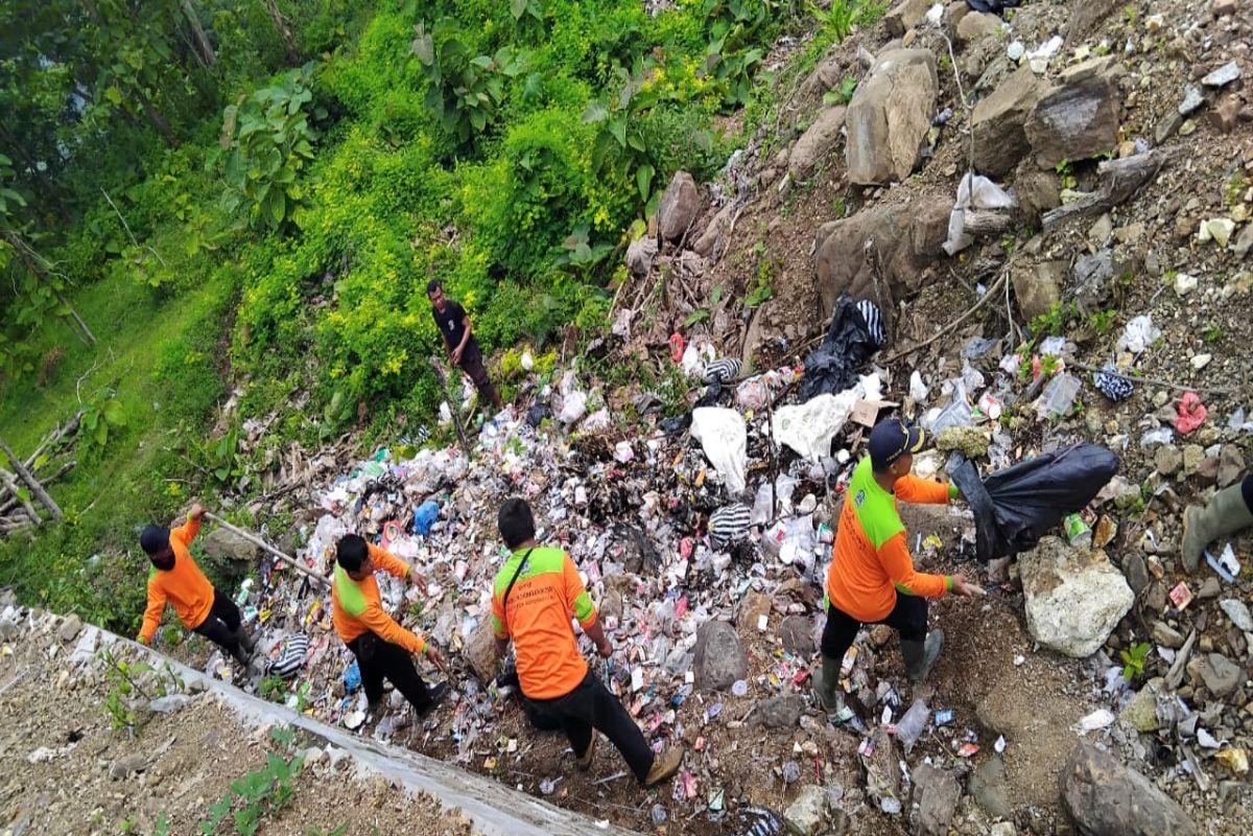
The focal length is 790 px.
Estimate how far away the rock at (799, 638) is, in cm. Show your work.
Edge pixels: (798, 614), (798, 655)
Real size ≈ 20.9 cm
Size in pixels = 655 − 614 = 41 px
Depth = focal length × real size / size in pixels = 790 × 20.9 / 41 = 402.7 cm
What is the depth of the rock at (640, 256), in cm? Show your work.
Edge pixels: (643, 235), (643, 276)
Real size ≈ 35.7 cm
Size in pixels = 276 − 235 = 41 px
Depth = focal length × real size / size in pixels = 790 × 35.7 / 41 = 687.9 cm
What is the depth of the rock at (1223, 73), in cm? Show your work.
Edge pixels: (1203, 85), (1239, 66)
Real size ≈ 19.8 cm
Size in pixels = √((1239 − 1203)² + (85 − 66)²) = 41 px
Depth = focal length × real size / size in pixels = 790 × 19.8 / 41 = 381.5 cm
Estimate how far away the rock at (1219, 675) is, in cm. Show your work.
Edge pixels: (1204, 656), (1235, 691)
Real size ≈ 17.6 cm
Size in pixels = √((1235 − 1204)² + (691 − 656)²) = 47 px
Depth = focal length × real size / size in pixels = 790 × 17.6 / 47 = 295.8 cm
